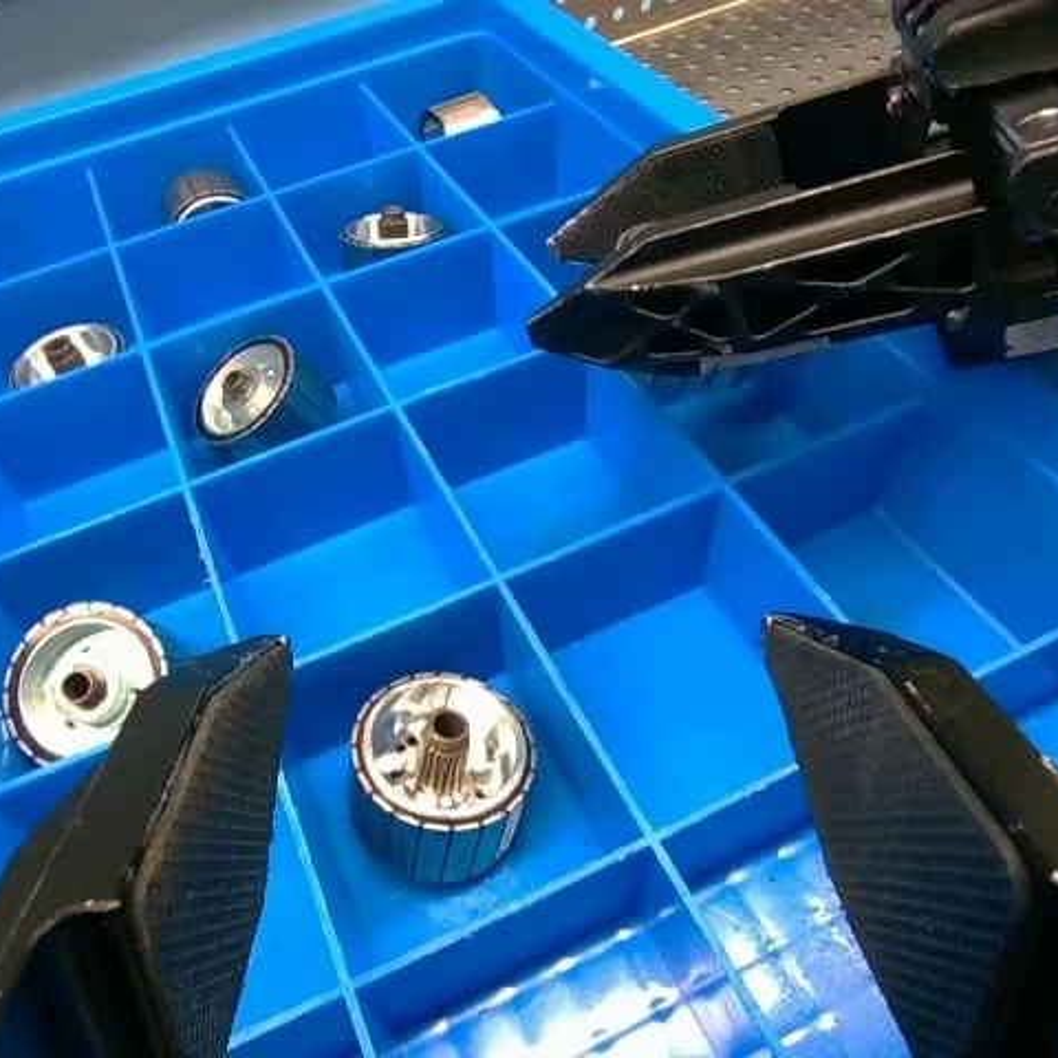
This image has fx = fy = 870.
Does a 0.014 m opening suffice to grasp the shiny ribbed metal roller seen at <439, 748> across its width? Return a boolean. False
